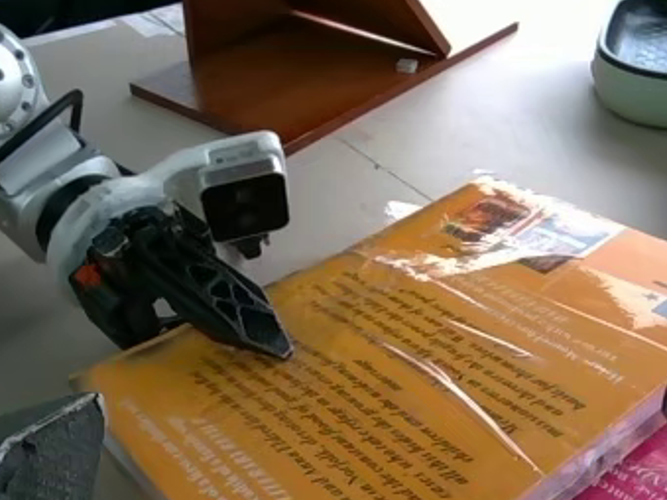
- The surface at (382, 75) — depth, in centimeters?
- about 57.9 centimeters
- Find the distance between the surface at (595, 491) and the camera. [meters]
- about 0.245 meters
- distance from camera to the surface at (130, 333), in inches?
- about 12.3 inches
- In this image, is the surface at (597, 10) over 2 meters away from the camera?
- no
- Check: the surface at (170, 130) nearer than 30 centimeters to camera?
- no
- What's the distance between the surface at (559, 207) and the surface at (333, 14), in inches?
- about 14.4 inches
